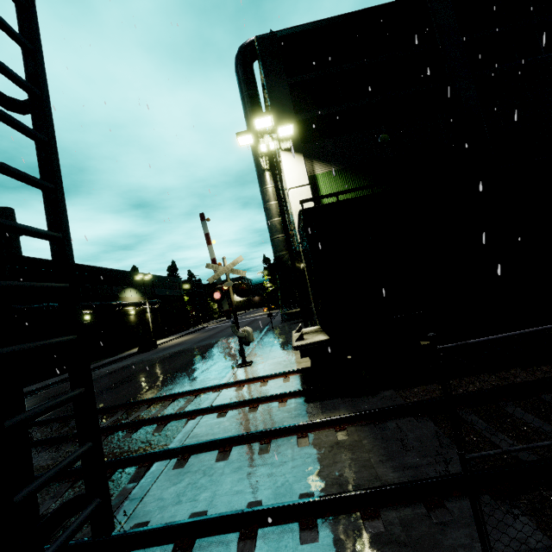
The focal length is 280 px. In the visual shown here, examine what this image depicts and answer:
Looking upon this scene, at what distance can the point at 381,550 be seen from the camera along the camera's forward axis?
2.86 m

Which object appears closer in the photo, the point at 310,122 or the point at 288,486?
the point at 288,486

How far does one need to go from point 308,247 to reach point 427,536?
6.17 meters

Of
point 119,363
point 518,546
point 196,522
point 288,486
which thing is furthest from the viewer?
point 119,363

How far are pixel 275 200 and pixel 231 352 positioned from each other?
11.0 metres

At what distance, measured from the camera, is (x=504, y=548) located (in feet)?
8.38

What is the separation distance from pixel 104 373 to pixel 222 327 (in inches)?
1036

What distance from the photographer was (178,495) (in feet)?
14.6

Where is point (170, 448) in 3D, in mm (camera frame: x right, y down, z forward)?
(-2161, 3537, 5645)

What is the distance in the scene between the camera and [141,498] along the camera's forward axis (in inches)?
178

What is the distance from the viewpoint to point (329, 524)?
3.30 meters

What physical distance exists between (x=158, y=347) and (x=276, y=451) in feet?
111

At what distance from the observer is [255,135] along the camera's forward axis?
1188 cm

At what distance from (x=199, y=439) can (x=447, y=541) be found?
4.99 metres

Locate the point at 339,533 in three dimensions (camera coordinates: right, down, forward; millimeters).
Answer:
(726, 2948, 3160)

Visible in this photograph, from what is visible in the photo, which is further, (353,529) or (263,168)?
(263,168)

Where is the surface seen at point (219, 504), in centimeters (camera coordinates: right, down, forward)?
(-83, 334, 404)

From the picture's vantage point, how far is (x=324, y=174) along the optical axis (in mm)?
12578

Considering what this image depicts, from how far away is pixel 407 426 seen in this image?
5.04 meters

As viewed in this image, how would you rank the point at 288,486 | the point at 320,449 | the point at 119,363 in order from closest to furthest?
the point at 288,486 < the point at 320,449 < the point at 119,363

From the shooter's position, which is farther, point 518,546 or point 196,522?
point 196,522

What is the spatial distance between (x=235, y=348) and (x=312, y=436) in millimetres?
15979

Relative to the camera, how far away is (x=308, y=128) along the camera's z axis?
12.8m
